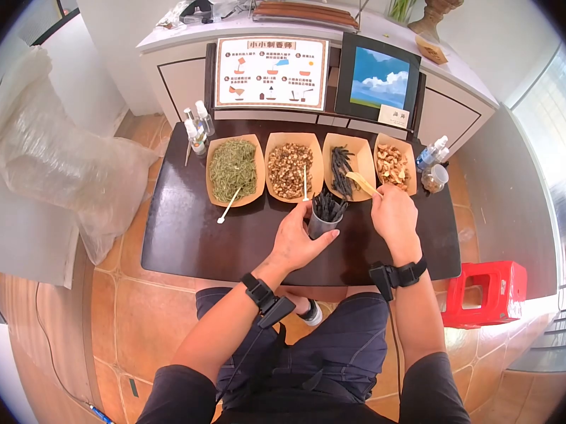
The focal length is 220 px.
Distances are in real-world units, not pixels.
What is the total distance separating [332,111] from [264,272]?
45.1cm

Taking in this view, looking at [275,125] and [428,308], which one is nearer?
[428,308]

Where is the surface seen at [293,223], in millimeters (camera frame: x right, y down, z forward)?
(18, 20, 366)

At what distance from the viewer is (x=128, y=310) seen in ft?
2.75

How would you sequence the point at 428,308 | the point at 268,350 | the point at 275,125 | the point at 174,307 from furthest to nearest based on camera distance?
the point at 275,125, the point at 174,307, the point at 268,350, the point at 428,308

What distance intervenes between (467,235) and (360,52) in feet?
3.94

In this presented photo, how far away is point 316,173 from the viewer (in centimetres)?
45.8

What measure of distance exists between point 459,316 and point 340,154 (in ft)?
3.17

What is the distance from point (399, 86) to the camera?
1.547ft

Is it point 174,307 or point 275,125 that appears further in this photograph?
point 275,125

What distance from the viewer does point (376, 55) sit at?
1.414ft

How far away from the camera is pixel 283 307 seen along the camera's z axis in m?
0.34

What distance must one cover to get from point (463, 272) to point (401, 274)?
2.823ft

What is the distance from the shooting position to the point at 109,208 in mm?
782

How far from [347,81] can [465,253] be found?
4.010 feet

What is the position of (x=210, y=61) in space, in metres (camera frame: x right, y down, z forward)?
(-0.191, -0.404, 0.452)

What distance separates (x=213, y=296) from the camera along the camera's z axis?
46.3cm

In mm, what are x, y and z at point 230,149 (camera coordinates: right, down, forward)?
(-113, -135, 445)

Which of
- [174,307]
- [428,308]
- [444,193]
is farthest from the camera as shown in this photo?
[174,307]

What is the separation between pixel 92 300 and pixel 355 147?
4.873ft

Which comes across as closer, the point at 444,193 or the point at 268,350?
the point at 268,350

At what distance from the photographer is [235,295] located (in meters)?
0.34

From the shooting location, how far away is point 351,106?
52.2 cm
